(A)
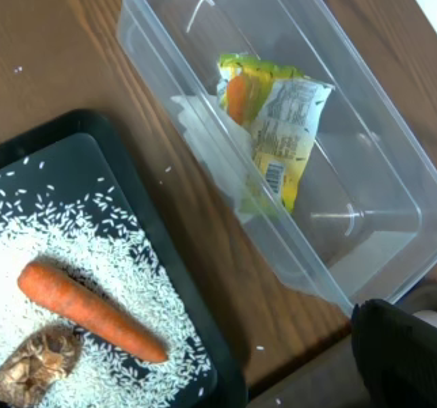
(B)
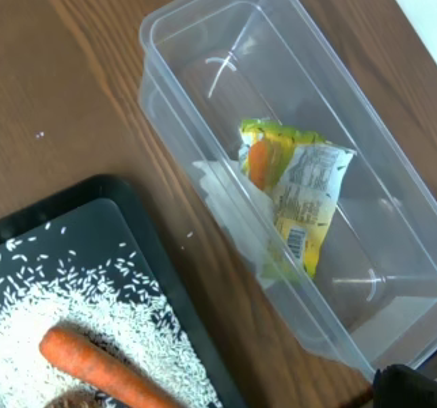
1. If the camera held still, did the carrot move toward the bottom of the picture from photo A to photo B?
yes
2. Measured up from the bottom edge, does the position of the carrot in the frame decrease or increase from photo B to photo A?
increase
